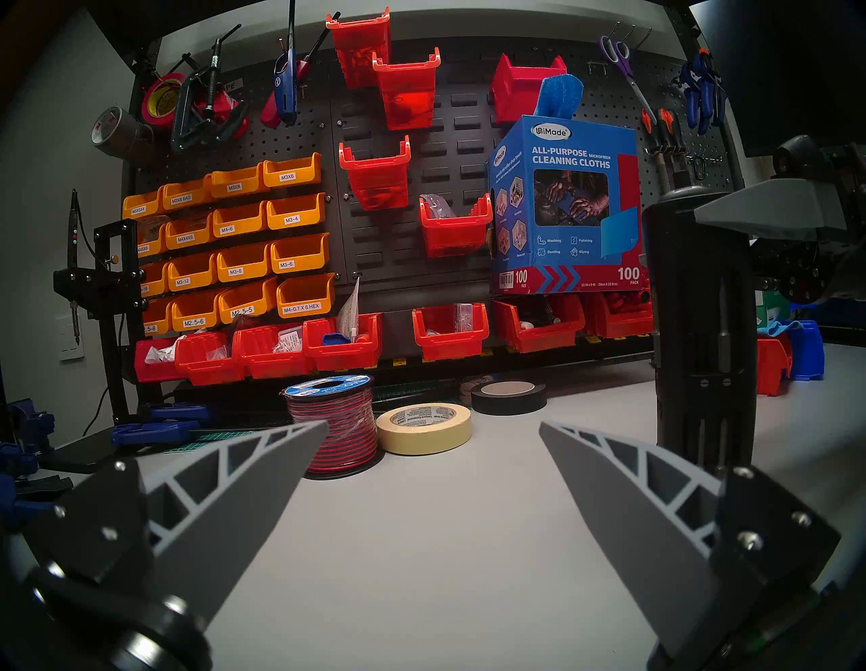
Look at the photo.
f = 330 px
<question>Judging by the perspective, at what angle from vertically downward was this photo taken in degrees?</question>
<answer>85°</answer>
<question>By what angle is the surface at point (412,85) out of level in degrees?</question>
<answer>33°</answer>
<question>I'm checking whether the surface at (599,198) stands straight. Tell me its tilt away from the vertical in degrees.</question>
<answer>3°</answer>
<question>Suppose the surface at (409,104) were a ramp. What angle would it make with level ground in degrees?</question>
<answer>2°</answer>
